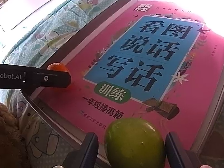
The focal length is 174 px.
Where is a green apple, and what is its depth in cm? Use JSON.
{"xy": [135, 148], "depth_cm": 9.4}
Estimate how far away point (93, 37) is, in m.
0.280
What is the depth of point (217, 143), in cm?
13.8
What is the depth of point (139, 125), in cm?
10.4
